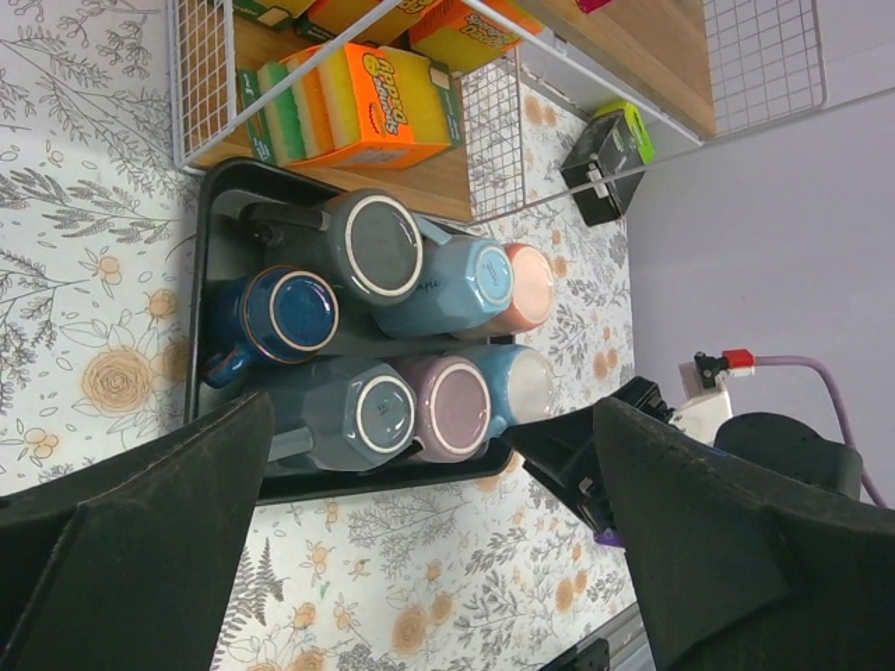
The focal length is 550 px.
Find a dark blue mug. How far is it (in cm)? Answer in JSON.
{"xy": [274, 315], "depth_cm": 32.6}
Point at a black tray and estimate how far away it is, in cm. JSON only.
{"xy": [228, 255], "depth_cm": 39.0}
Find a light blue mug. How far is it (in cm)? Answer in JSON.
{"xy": [518, 371], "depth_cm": 48.1}
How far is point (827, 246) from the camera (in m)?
0.717
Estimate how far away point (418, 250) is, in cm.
40.5
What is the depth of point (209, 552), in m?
0.110
